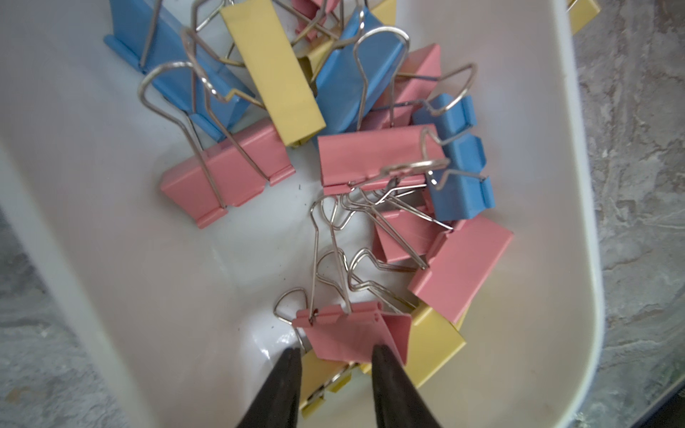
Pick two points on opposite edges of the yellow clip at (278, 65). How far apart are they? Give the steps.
Physical size: about 1.9 cm
Edges: (252, 78), (296, 58)
Apparent size = sqrt((296 - 252)^2 + (78 - 58)^2) = 48 px
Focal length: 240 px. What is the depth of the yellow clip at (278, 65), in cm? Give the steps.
Distance = focal length * physical size / apparent size = 240 * 1.9 / 48 = 9.5 cm
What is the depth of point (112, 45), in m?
0.089
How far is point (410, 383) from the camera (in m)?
0.070
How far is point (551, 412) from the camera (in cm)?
10.7
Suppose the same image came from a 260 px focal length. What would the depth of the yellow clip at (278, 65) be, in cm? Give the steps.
Distance = focal length * physical size / apparent size = 260 * 1.9 / 48 = 10.3 cm
